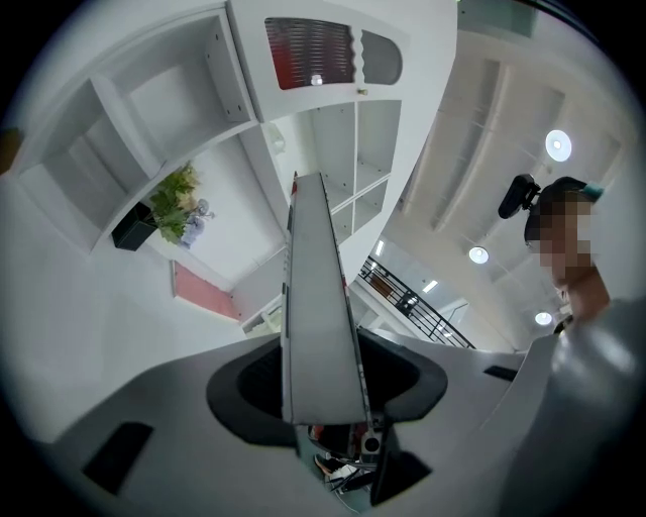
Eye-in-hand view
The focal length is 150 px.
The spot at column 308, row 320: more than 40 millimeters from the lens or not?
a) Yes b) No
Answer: a)
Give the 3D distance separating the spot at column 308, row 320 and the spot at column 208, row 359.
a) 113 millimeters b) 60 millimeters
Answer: b)
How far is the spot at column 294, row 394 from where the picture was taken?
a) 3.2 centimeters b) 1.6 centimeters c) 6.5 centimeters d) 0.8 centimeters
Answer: c)
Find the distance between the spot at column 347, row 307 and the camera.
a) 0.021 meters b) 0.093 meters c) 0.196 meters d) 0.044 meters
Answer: b)
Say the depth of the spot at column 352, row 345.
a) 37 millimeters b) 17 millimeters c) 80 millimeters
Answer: c)
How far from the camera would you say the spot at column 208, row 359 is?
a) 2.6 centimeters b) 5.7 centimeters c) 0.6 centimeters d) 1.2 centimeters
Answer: b)
